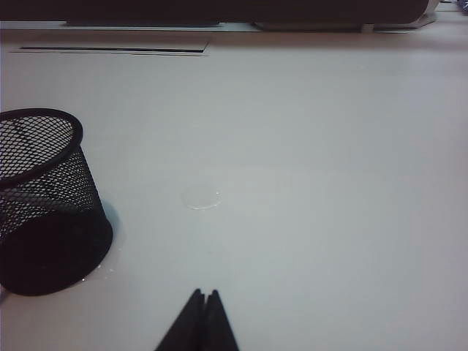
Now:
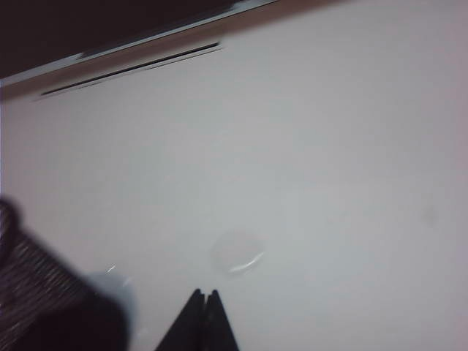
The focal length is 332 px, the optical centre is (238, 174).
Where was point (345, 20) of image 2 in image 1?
[306, 63]
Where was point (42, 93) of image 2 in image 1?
[21, 47]
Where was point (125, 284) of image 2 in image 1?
[111, 208]
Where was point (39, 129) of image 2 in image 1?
[22, 78]
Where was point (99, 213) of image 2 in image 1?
[89, 156]
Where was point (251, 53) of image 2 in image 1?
[230, 67]
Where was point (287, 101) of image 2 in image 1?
[254, 109]
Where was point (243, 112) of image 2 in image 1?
[219, 109]
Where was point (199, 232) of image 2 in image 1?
[177, 182]
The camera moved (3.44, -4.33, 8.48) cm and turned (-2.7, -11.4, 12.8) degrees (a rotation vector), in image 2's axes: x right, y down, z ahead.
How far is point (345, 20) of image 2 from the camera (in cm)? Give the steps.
In image 1: (306, 63)
Lens distortion: small
Without the rotation = (306, 63) rotated by (2.7, 11.4, -12.8) degrees = (349, 18)
Disparity in x = 349 - 345 = 4 px, too small to triangulate
Depth ~ 44.2 cm
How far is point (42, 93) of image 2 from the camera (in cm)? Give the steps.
In image 1: (21, 47)
Lens distortion: small
Without the rotation = (21, 47) rotated by (2.7, 11.4, -12.8) degrees = (81, 83)
Disparity in x = 81 - 42 = 39 px
Pixels from centre = 81 - 238 = -157 px
Depth = (focal length * move right - pixels from centre * move ahead) / disparity = (332 * 3.44 - (-157) * 8.48) / 39 = (1142.08 - (-1331.36)) / 39 = 2473.44 / 39 = 63.4 cm
